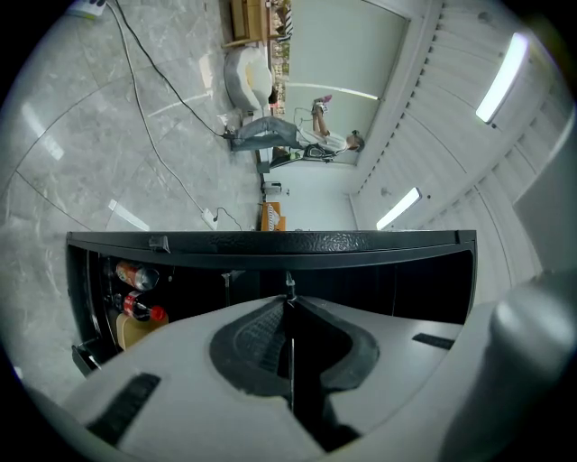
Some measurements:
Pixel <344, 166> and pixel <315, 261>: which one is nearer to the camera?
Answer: Between pixel <344, 166> and pixel <315, 261>, the one that comes first in depth is pixel <315, 261>.
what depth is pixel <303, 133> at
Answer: Relative to the camera, pixel <303, 133> sits at a depth of 1.31 m.
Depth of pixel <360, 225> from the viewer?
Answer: The camera is separated from pixel <360, 225> by 3.55 m.
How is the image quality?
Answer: Wide-angle, distorted and slightly soft
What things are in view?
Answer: A gripper, a dark cabinet or fridge, bottles, a person, cables, cardboard boxes, a tiled floor and ceiling lights.
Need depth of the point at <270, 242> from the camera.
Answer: The point at <270, 242> is at a depth of 0.11 m.
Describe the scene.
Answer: A sideways, wide-angle view shows a gripper in front of an open dark cabinet or fridge with a few bottles inside. Beyond it is a room with a shiny grey tiled floor, cables on the floor and a white ceiling with bright lights. A person is in the background near a large pale panel.
